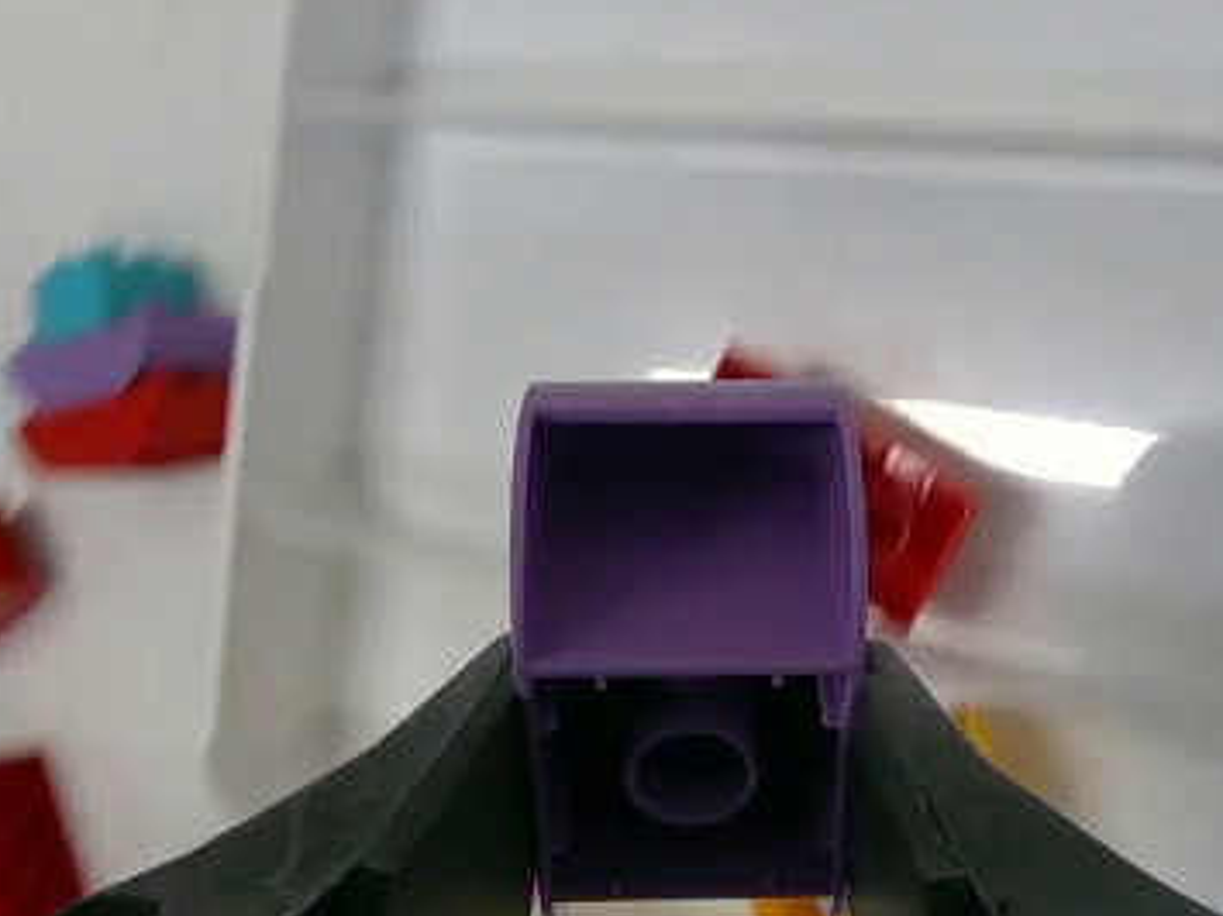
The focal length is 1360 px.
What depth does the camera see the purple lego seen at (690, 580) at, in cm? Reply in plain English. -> The purple lego seen at (690, 580) sits 12.4 cm from the camera.
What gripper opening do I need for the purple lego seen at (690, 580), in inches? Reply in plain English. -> The true width of the purple lego seen at (690, 580) is 1.2 in.
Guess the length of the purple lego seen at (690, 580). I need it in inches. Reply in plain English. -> The actual length of the purple lego seen at (690, 580) is close to 2.0 in.
